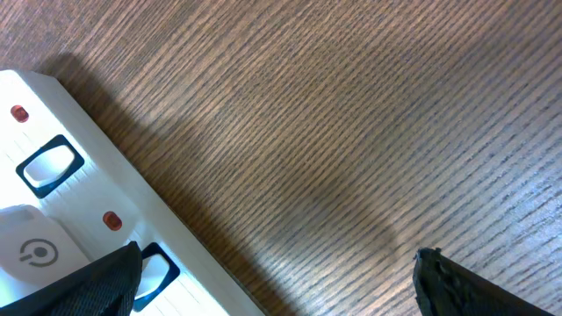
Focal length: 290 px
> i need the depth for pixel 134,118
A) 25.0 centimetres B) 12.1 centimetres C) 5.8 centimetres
B)
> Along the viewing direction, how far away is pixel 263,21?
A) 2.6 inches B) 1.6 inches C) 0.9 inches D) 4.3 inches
D)
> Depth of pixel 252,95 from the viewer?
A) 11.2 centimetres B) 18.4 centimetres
A)
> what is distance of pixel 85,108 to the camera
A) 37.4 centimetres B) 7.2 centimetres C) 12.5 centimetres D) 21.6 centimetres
C)
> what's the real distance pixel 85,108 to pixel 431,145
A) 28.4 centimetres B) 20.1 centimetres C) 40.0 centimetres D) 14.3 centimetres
D)
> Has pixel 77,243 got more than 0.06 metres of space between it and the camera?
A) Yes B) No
A)
